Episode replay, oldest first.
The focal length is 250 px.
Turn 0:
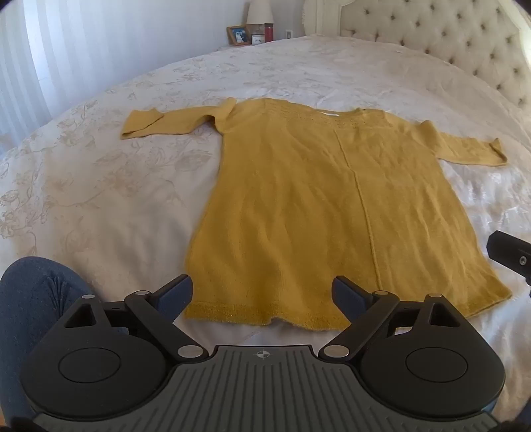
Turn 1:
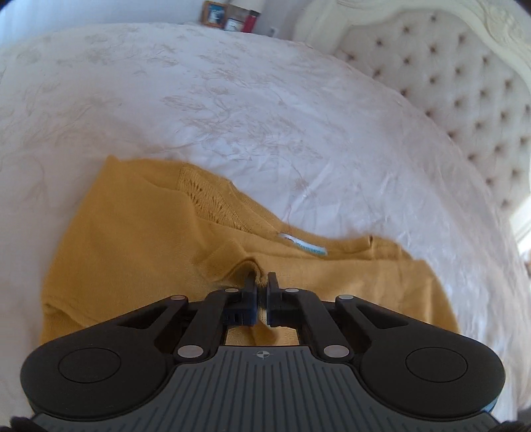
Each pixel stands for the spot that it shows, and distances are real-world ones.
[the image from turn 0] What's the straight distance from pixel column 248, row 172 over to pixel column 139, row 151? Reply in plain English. The distance of pixel column 248, row 172 from pixel column 139, row 151 is about 21.1 centimetres.
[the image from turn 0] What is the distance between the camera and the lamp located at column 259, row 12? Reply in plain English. The lamp located at column 259, row 12 appears at a camera distance of 128.1 centimetres.
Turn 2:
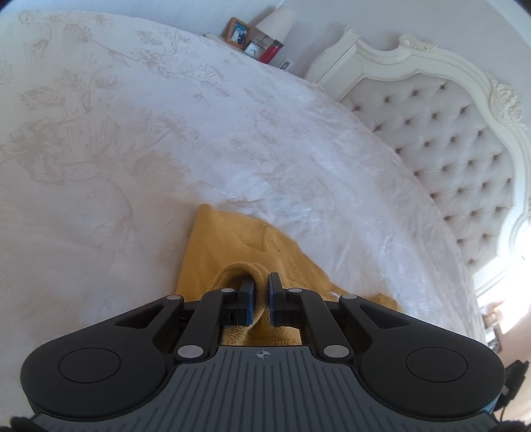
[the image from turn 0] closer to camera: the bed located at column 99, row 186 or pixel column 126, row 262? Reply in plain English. Looking at the bed located at column 99, row 186 and pixel column 126, row 262, the camera sits closer to pixel column 126, row 262.
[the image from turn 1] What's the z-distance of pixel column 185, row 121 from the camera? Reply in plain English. Relative to the camera, pixel column 185, row 121 sits at a depth of 26.5 centimetres.
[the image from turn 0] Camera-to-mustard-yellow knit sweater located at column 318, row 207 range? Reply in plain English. The distance from the camera to the mustard-yellow knit sweater located at column 318, row 207 is 29.9 centimetres.
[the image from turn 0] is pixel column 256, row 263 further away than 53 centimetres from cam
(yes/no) No
